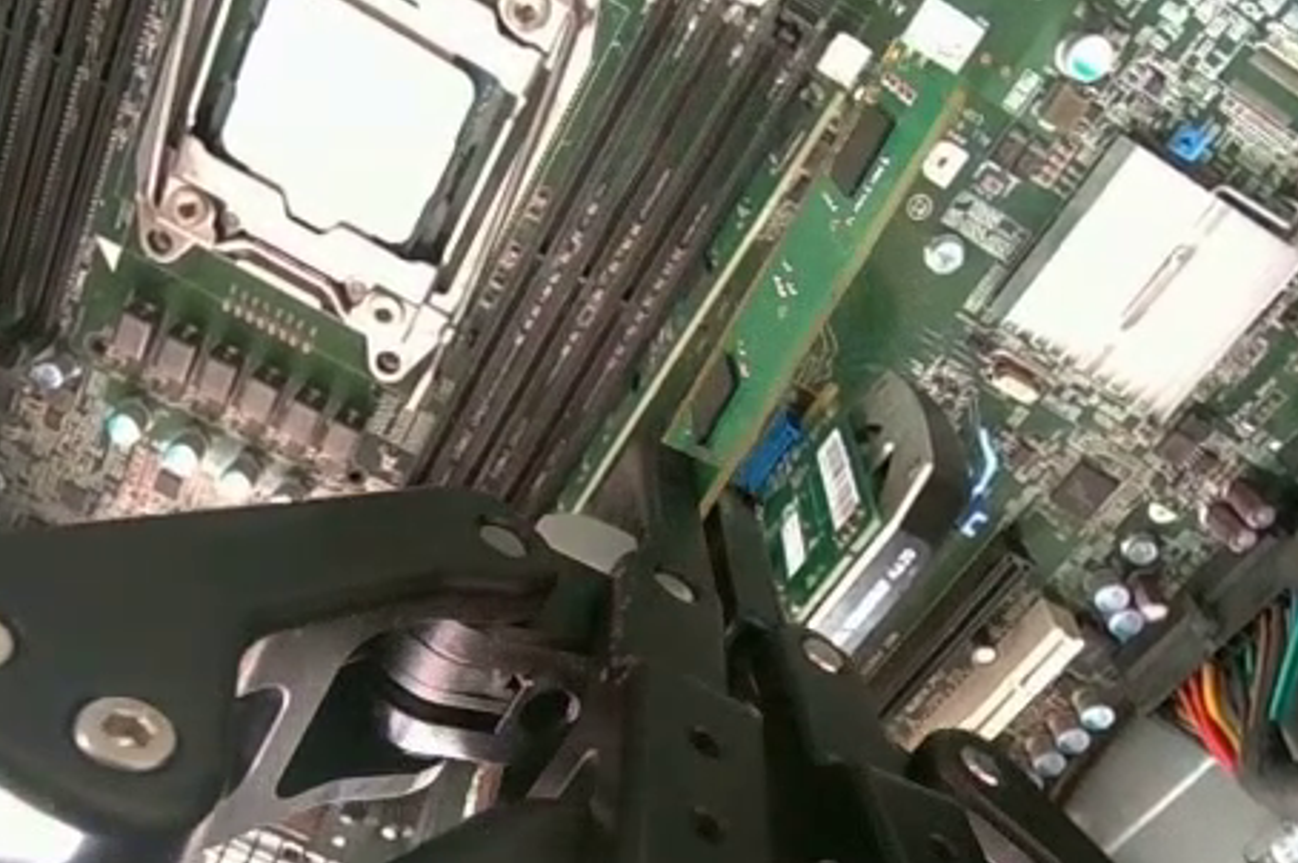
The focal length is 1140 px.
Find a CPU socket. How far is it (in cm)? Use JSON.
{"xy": [370, 81], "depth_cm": 22.3}
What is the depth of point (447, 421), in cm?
26.3
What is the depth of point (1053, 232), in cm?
22.9
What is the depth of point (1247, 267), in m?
0.22
